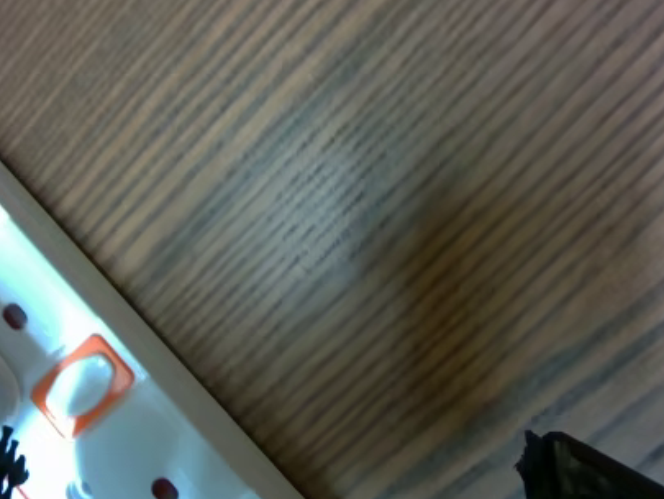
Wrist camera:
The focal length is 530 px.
Q1. How far would I have to move to get from the surface at (625, 100) to the surface at (384, 366) in a straight line, in m?
A1. 0.083 metres

Q2. Determine the distance from the surface at (313, 179) to the surface at (422, 156). I need it in m.
A2. 0.027 metres

Q3. Depth of the surface at (422, 156) from the viewer, in m?
A3. 0.133 metres

Q4. How far is the surface at (384, 366) from me, looking through this camera, in m?
A4. 0.134 metres

Q5. In this picture, how far from the camera is the surface at (202, 475), in m?
A5. 0.119 metres

Q6. how far away is the surface at (625, 100) from the camera in this shot
I need it in m.
A6. 0.128 metres

Q7. Tell me how far into the scene the surface at (351, 158) sits, measured from the camera. I need it in m.
A7. 0.135 metres

